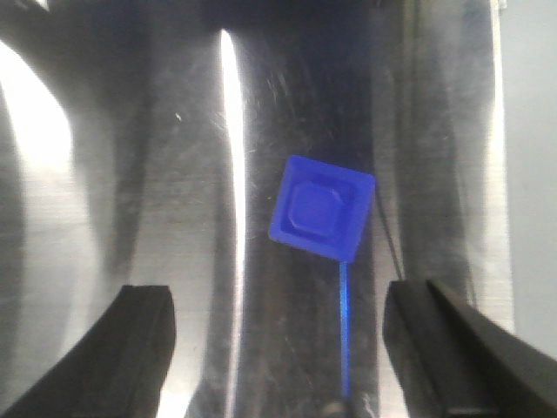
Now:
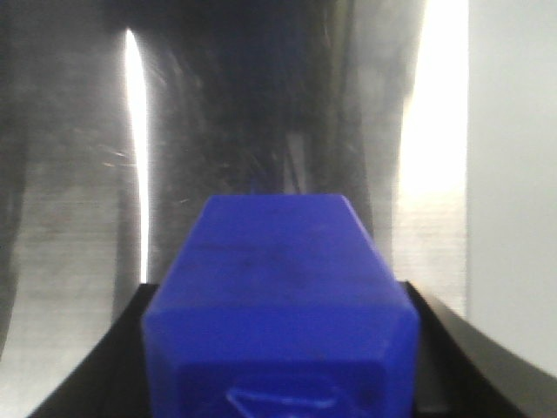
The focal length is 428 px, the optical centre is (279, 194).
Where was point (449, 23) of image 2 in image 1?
out of view
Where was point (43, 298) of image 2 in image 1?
[178, 218]
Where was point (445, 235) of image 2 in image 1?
[482, 162]
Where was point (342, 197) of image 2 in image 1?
moved
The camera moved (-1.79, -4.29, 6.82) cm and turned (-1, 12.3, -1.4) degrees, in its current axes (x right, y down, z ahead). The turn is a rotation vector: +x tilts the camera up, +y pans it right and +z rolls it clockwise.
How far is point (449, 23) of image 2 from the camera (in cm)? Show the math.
In image 1: out of view, so can't triangulate
Depth ≈ 22.1 cm
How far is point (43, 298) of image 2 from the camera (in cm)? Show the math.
In image 1: (178, 218)
Lens distortion: small
With the camera's turn undone = (178, 218) rotated by (1, -12.3, 1.4) degrees = (74, 208)
Parallax in y = 208 − 298 = -90 px
Pixels from centre = 208 − 194 = 14 px
Depth = (focal length × move down − pixels from centre × move ahead) / parallax = (428 × (-4.29) − 14 × 6.82) / (-90) = (-1836.12 − 95.48) / (-90) = -1931.6 / (-90) = 21.5 cm
